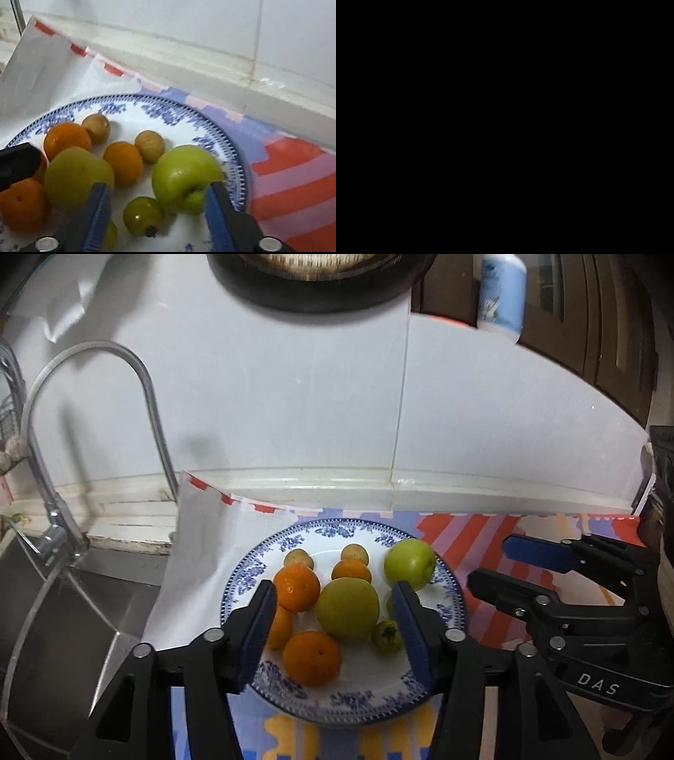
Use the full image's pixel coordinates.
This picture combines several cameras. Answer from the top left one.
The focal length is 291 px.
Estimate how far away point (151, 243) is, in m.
0.187
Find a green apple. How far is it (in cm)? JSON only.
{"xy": [184, 178], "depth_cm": 18.2}
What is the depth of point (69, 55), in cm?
32.3
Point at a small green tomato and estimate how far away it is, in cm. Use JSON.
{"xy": [143, 215], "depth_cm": 18.2}
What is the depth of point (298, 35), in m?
0.214
